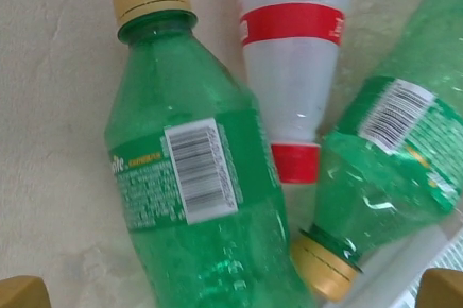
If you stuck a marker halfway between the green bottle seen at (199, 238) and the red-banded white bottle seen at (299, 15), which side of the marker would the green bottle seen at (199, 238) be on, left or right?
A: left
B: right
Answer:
A
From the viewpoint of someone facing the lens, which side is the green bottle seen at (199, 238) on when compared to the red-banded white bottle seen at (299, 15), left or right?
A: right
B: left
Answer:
A
